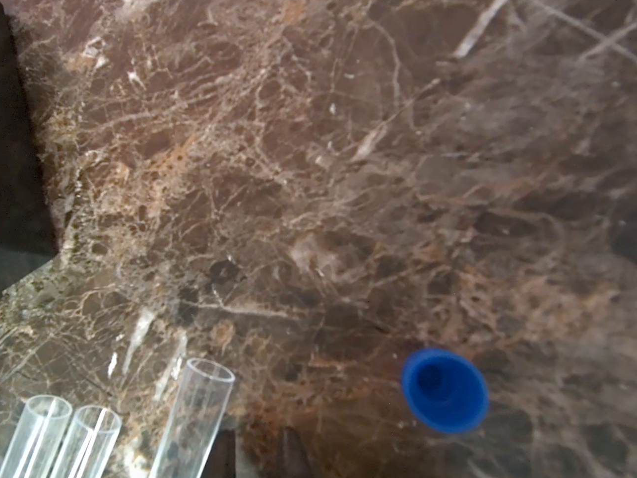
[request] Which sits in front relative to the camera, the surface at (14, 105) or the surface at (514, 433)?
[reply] The surface at (514, 433)
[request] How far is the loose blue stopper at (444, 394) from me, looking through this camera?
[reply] 8.3 cm
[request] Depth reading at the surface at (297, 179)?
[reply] 11.2 cm
